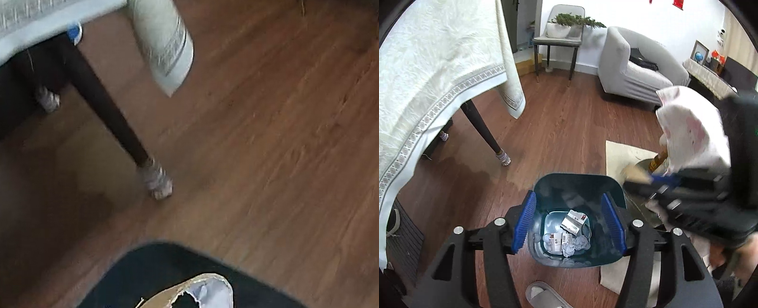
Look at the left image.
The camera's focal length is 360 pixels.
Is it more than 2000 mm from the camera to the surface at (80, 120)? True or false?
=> False.
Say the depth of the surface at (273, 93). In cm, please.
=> 93.3
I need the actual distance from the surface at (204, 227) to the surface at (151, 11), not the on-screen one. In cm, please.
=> 41.6
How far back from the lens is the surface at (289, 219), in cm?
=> 66.6
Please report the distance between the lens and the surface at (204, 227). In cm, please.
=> 68.3
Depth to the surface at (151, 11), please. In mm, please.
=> 423
